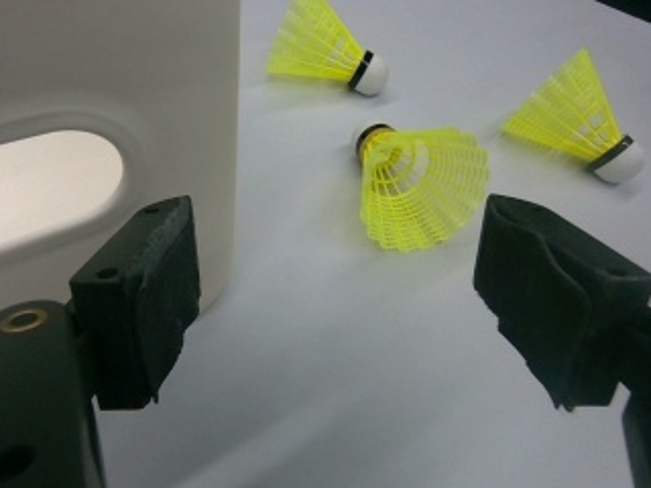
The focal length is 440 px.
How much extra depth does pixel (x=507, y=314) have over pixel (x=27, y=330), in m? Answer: 0.029
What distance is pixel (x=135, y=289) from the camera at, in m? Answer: 0.072
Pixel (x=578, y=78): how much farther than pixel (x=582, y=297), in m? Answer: 0.191
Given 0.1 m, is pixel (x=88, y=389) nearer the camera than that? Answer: Yes.
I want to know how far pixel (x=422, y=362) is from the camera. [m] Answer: 0.186
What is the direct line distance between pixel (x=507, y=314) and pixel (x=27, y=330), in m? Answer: 0.090
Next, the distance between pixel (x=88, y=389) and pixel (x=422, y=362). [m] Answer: 0.146
